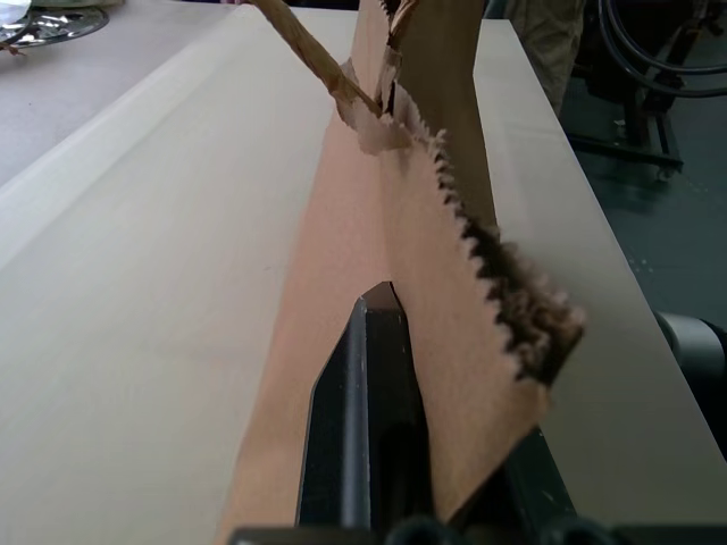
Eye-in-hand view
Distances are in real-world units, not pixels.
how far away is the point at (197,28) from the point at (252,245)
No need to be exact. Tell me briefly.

Looks like 401 mm.

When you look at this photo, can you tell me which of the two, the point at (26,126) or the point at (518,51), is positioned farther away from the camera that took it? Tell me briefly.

Farther: the point at (518,51)

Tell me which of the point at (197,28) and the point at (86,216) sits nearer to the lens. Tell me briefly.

The point at (86,216) is closer to the camera.

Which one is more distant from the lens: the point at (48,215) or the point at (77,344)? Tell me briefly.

The point at (48,215) is the farther one.

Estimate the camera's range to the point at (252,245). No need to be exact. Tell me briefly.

Close to 223 mm.

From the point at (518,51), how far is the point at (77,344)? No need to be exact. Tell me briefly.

Best guess: 475 mm.

